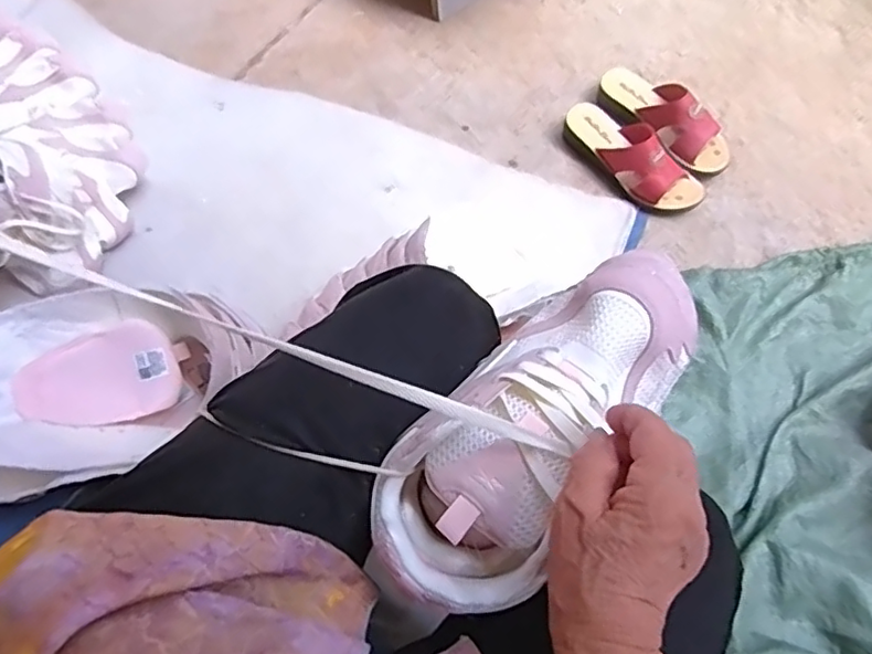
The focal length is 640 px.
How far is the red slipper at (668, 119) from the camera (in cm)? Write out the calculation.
Edge pixels: (609, 69), (728, 164)
Real size parallel to the image plane ≈ 23.0 cm
Size in pixels = √((728 − 609)² + (164 − 69)²) = 152 px
Depth = focal length × real size / size in pixels = 640 × 23.0 / 152 = 96.8 cm
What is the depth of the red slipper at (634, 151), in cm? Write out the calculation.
Edge pixels: (575, 104), (691, 208)
Real size parallel to the image plane ≈ 22.6 cm
Size in pixels = √((691 − 575)² + (208 − 104)²) = 156 px
Depth = focal length × real size / size in pixels = 640 × 22.6 / 156 = 92.7 cm
